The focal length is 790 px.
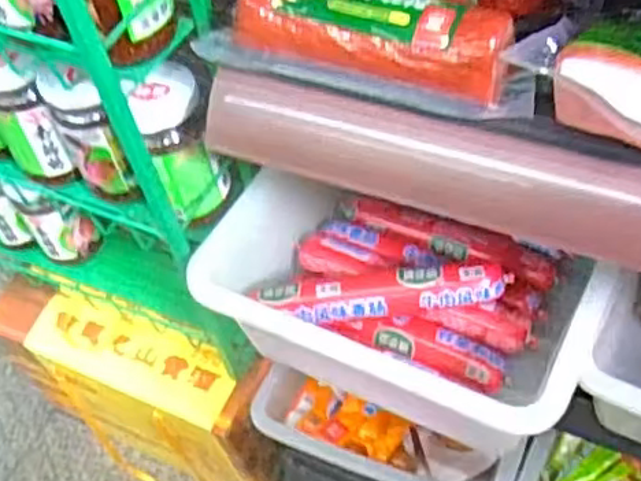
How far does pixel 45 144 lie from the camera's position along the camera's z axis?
1.944 ft

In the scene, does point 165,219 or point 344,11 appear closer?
point 344,11

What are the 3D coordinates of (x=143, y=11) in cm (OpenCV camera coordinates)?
(-9.7, -12.6, 43.4)

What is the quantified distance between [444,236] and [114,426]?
513 mm

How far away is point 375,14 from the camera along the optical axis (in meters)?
0.39

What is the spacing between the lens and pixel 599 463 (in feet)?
2.04

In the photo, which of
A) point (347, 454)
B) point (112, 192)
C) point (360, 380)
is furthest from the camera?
point (347, 454)

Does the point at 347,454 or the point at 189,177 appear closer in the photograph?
the point at 189,177

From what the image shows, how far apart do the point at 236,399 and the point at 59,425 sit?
0.36 metres

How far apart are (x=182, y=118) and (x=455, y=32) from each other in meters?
0.21

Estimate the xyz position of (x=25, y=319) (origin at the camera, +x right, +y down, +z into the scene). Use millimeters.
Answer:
(-298, 80, 802)

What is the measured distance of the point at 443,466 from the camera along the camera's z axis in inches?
29.43

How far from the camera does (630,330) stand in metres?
0.57

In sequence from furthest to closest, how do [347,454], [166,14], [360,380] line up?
[347,454] → [360,380] → [166,14]

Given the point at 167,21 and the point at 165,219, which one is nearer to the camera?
the point at 167,21

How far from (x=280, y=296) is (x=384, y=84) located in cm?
19.3

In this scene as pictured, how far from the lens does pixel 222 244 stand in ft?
1.78

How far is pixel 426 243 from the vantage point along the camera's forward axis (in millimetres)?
602

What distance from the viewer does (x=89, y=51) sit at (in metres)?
0.40

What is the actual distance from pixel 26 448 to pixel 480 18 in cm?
80.8

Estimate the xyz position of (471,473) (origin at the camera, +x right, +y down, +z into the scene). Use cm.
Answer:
(14.0, 21.5, 73.5)

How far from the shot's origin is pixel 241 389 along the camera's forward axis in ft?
2.35

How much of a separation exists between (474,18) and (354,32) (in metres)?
0.06
